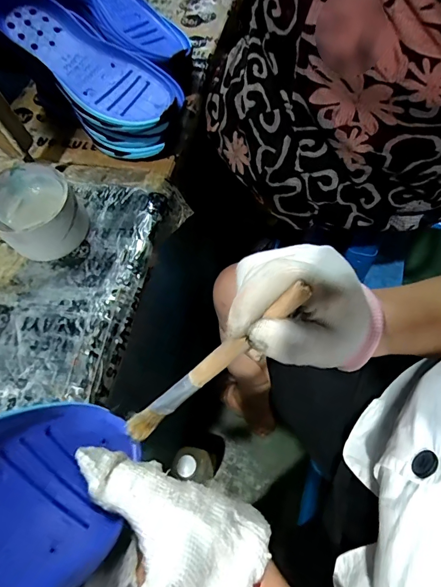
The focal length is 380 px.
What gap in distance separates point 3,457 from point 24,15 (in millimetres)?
415

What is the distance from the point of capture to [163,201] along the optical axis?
426 mm

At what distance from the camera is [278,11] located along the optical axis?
1.269 feet

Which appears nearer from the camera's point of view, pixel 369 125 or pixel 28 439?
pixel 28 439

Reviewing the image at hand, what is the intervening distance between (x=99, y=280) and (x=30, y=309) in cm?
6.6

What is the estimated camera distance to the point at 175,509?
20.7 cm

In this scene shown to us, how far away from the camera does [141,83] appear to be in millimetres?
403

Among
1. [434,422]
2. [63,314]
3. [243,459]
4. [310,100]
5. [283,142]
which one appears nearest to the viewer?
[434,422]

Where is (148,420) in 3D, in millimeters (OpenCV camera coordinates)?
(-45, 81, 256)

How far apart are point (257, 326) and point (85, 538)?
0.130 metres

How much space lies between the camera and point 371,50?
1.112 feet

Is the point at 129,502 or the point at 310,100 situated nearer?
the point at 129,502

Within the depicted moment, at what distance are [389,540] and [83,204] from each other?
405 mm

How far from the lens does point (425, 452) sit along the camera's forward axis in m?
0.229

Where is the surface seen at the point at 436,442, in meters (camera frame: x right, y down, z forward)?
(0.133, 0.090, 0.226)

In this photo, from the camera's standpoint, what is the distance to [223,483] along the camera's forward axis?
912 mm

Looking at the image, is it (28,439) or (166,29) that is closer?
(28,439)

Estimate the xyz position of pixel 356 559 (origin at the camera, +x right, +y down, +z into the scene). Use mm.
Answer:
(110, 210, 304)

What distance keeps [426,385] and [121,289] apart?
0.917 feet

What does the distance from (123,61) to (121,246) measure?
7.68 inches

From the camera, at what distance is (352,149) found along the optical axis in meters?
0.430

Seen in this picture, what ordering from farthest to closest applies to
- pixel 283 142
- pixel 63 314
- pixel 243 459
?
pixel 243 459 > pixel 283 142 > pixel 63 314

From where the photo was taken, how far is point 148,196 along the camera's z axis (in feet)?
1.394
